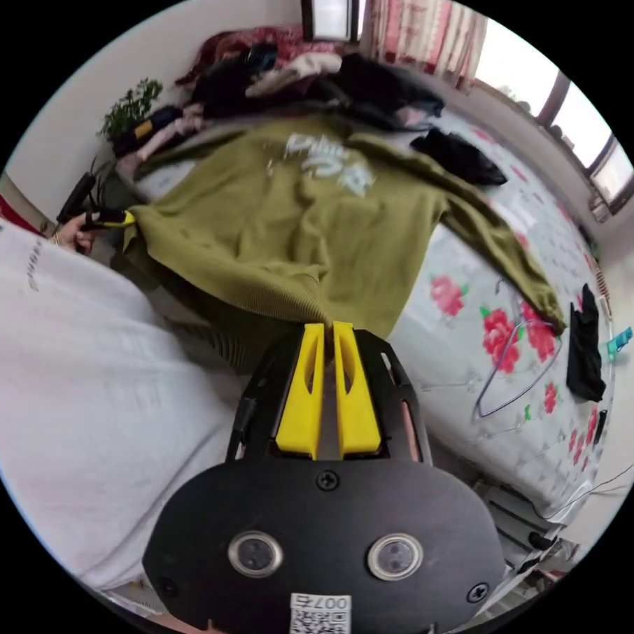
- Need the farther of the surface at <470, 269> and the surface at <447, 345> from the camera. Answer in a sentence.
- I think the surface at <470, 269>.
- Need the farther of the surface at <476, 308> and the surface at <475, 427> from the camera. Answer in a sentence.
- I think the surface at <476, 308>.
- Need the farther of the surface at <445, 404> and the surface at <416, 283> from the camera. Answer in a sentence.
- I think the surface at <416, 283>.
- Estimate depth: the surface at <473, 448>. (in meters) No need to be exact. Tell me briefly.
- Depth: 0.23 metres.
